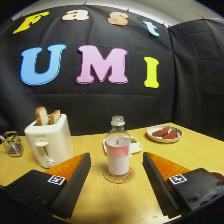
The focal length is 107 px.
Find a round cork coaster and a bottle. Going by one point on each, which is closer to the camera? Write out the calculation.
Round cork coaster: at (119, 175), depth ≈ 23.5 cm
Bottle: at (118, 147), depth ≈ 20.8 cm
Depths: 20.8 < 23.5
Closer to the camera: bottle
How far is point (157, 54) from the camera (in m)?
0.83
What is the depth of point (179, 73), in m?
0.95
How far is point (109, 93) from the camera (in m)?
0.66
